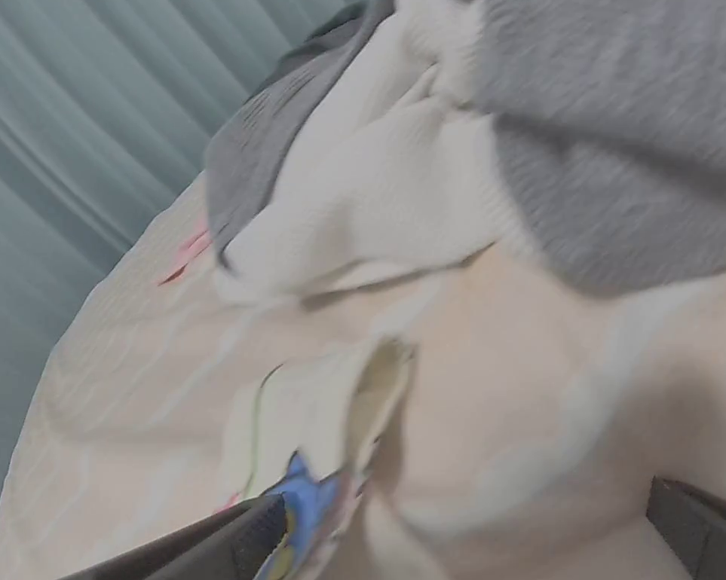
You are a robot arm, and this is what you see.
Q1. Compute the depth of point column 194, row 221 in camera coordinates. [cm] Spell it out.
A1. Fifty-one centimetres

Q2. Pick the farther one: point column 439, row 123 or point column 605, row 417.
A2. Point column 439, row 123

Q3. How far back from the lens is point column 673, row 428 (cm)? Spell it out.
A3. Six centimetres

Q4. Is point column 378, row 184 at less than 8 centimetres from the camera? (Y/N)
A4. N

